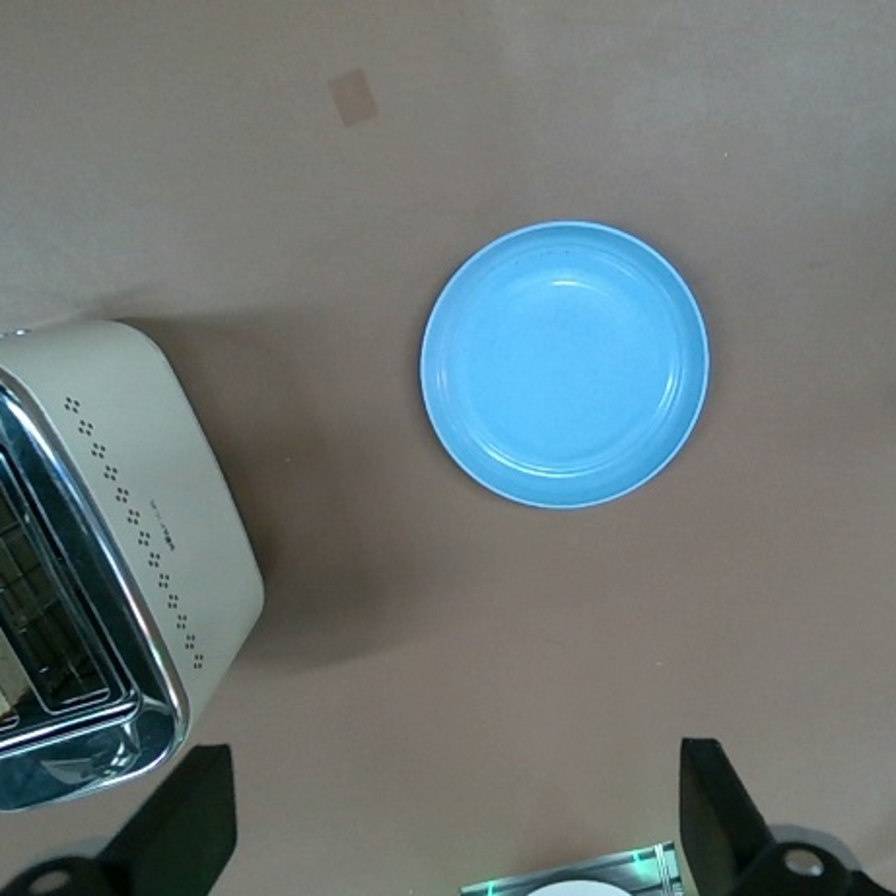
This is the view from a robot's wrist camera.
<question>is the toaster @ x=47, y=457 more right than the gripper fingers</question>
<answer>no</answer>
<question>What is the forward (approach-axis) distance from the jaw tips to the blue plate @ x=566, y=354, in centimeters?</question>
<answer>37.7 centimeters</answer>
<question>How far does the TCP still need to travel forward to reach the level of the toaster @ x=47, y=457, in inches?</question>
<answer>7.9 inches</answer>
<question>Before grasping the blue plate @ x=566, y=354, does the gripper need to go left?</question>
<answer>no</answer>
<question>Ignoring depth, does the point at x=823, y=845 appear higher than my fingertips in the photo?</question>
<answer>no</answer>
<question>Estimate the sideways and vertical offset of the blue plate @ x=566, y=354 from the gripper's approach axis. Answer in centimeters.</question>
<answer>right: 5.0 centimeters, then up: 11.1 centimeters</answer>
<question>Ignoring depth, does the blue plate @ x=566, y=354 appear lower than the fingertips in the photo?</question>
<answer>no</answer>
